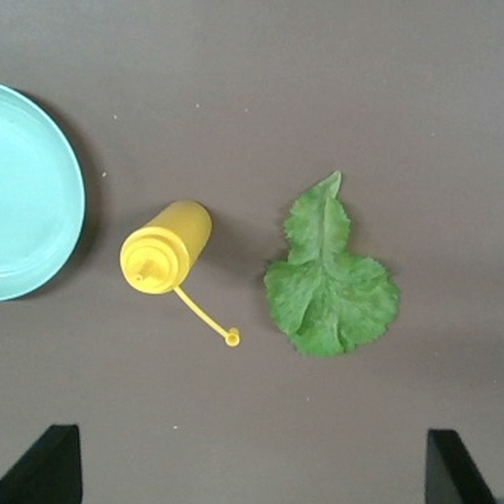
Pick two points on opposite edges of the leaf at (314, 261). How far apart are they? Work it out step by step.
True size ≈ 13.9 cm
Edges: (291, 214), (356, 346)
Size in the image = √((356 - 291)² + (346 - 214)²) = 147 px
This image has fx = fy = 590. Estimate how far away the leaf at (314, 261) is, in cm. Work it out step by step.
Distance from the camera = focal length · true size / size in the image = 590 · 13.9 / 147 = 55.8 cm
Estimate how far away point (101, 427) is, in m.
0.584
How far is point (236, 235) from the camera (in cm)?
54.3
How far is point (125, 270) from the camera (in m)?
0.396
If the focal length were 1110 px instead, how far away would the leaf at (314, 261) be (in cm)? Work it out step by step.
Distance from the camera = focal length · true size / size in the image = 1110 · 13.9 / 147 = 105.0 cm
